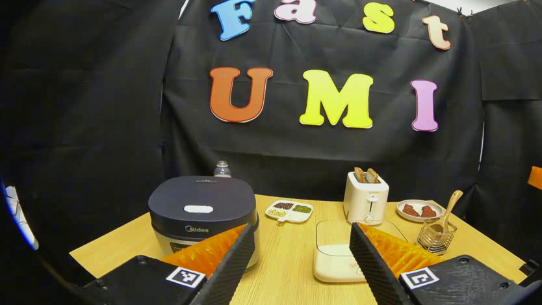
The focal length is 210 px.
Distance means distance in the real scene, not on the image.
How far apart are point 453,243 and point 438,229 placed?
0.436ft

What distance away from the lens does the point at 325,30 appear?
2.802 feet

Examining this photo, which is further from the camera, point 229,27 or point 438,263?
point 229,27

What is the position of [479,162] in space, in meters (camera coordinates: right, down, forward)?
(1.181, 0.101, 0.741)

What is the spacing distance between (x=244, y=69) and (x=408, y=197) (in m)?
1.107

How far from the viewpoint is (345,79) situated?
2.881 feet

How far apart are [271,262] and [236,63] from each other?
951 mm

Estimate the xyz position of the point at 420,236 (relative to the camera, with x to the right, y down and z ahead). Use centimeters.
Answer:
(40.9, 29.2, 43.8)

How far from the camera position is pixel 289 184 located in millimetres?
964

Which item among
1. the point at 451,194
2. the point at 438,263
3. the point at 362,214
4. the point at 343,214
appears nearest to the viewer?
the point at 438,263

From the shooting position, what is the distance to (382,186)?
23.39 inches

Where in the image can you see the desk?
(286, 304)

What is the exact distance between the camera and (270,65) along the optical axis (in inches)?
36.24

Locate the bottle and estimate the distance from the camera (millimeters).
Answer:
(221, 168), 738 millimeters

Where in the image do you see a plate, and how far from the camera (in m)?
(419, 211), 0.654 m

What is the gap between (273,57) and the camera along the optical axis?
914mm

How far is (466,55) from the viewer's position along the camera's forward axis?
2.210ft

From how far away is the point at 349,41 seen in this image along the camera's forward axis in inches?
33.13

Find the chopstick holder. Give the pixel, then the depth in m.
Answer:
(437, 236), 0.375 m

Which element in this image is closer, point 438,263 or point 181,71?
point 438,263

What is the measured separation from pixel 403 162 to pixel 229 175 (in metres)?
0.795
